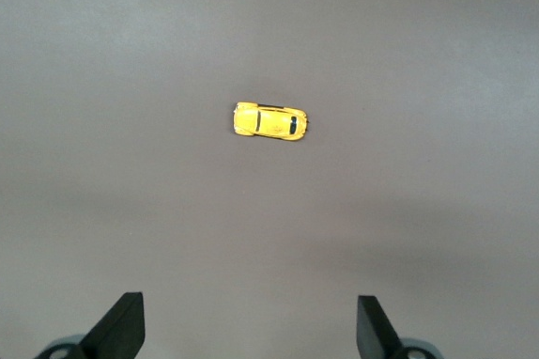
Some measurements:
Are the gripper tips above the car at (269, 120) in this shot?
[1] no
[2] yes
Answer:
1
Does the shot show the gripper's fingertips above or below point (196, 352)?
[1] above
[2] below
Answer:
1
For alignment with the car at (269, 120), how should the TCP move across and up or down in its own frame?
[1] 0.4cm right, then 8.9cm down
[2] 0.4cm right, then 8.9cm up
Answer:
2
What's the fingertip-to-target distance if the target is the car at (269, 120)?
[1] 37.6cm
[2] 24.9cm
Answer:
1
